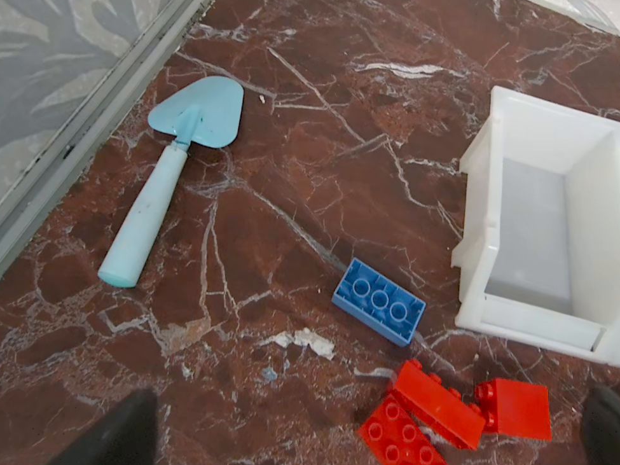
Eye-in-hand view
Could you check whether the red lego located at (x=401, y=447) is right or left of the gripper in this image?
right
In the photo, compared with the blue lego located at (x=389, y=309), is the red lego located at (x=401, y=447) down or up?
down
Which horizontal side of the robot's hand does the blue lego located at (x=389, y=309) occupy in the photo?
right
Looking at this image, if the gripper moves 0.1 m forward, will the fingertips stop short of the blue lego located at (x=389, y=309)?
yes
